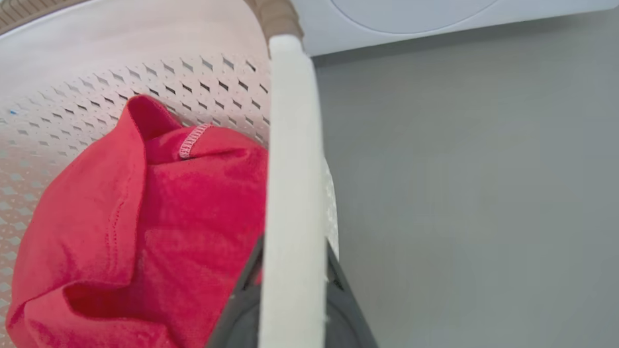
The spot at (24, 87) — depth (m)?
around 0.171 m
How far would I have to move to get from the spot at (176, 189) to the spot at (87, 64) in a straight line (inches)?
around 3.0 in
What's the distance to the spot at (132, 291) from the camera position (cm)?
around 16.0 cm
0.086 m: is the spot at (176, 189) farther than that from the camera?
yes
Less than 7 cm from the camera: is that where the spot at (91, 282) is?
no
